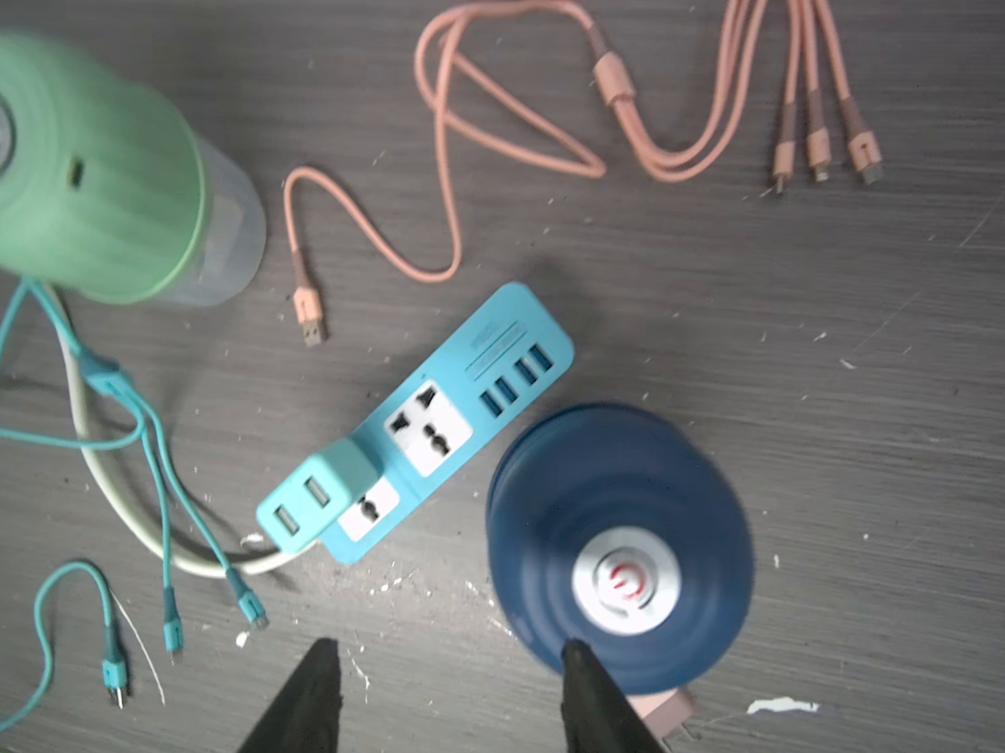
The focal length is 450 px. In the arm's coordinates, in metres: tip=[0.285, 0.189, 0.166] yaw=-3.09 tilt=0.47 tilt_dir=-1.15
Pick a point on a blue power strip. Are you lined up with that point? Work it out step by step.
Blue power strip: pixel (501, 360)
Spot straight below the gripper: (500, 573)
Gap right in the picture ~ -0.009 m
Gap up in the picture ~ 0.067 m
Picture right, in the arm's axes = (cos(yaw), sin(yaw)) = (cos(-3.09), sin(-3.09)) = (-0.999, -0.052)
Picture up, in the arm's axes = (-sin(yaw), cos(yaw)) = (0.052, -0.999)
Move = gap right * picture right + gap up * picture up = -0.009 * (-0.999, -0.052) + 0.067 * (0.052, -0.999) = (0.012, -0.066) m
Target = tip + move = (0.285, 0.189) + (0.012, -0.066) = (0.297, 0.123) m
Length of the move = sqrt(0.012**2 + (-0.066)**2) = 0.067 m
Lined up (within 0.02 m)? 0.067 >= 0.02, so no
